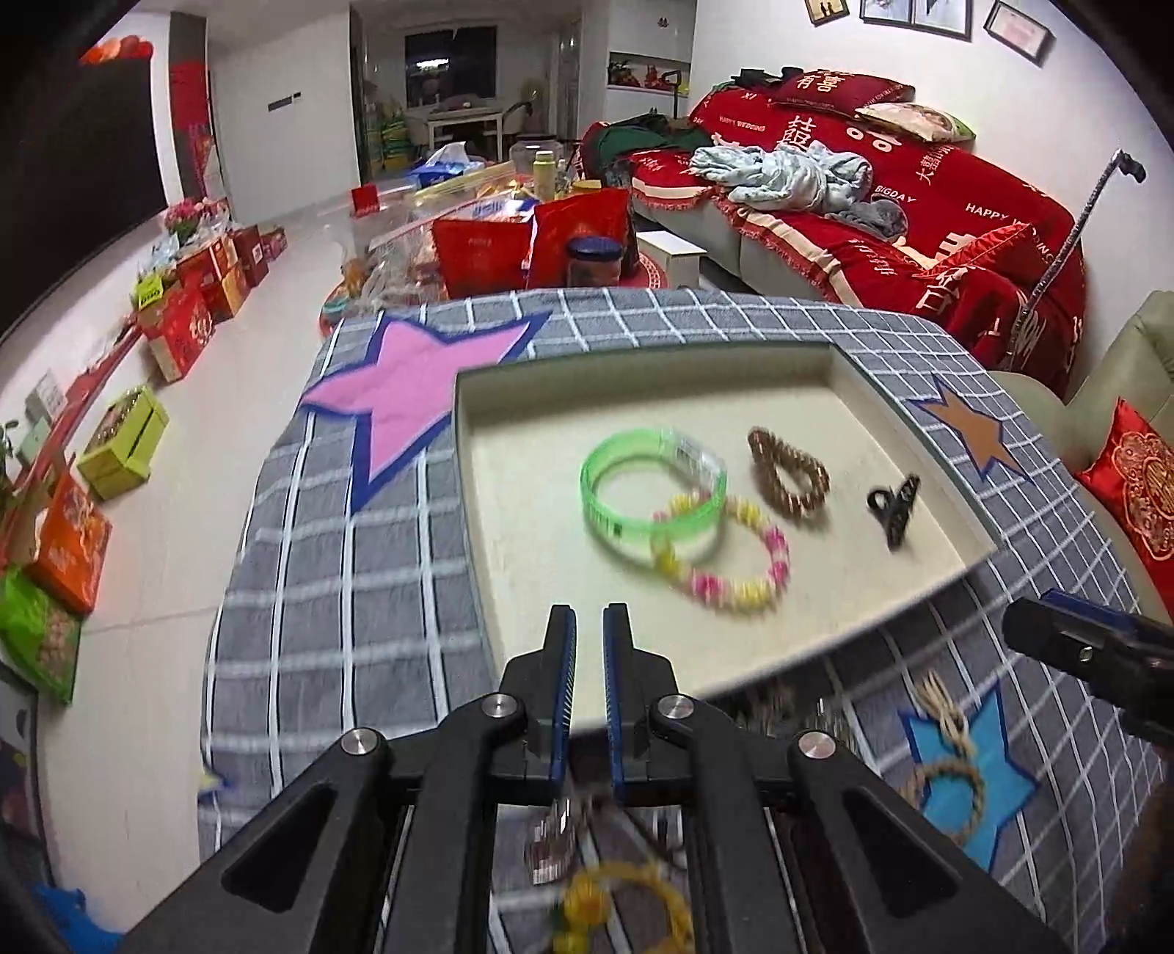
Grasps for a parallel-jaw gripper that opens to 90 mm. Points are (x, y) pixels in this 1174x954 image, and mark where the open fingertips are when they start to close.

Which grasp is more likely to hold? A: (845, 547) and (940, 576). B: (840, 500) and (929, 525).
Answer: B

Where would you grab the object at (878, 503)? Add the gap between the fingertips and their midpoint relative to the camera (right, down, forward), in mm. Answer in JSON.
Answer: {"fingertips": [[856, 514], [920, 514]], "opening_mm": 57, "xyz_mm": [181, 7, 232]}

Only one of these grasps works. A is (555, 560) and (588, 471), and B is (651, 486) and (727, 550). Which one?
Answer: B

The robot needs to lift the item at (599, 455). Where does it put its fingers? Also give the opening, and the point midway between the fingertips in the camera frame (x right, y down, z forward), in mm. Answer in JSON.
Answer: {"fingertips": [[660, 472], [663, 620]], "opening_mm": 89, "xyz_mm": [34, 18, 221]}

